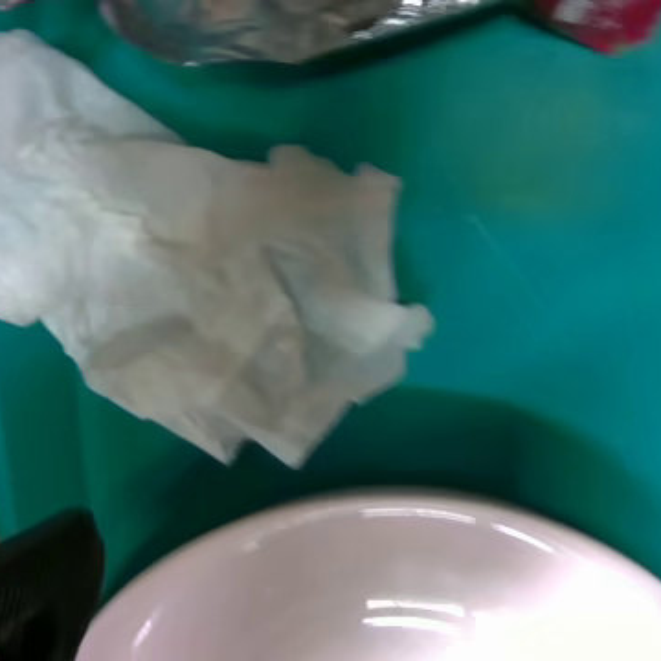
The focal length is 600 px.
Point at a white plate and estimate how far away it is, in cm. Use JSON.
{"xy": [357, 577], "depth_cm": 14.8}
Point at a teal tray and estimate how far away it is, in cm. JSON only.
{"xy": [630, 395], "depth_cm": 14.8}
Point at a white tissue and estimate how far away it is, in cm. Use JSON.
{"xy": [197, 263], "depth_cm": 11.3}
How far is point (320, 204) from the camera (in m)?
0.11
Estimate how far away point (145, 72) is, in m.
0.13
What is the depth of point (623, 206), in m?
0.14
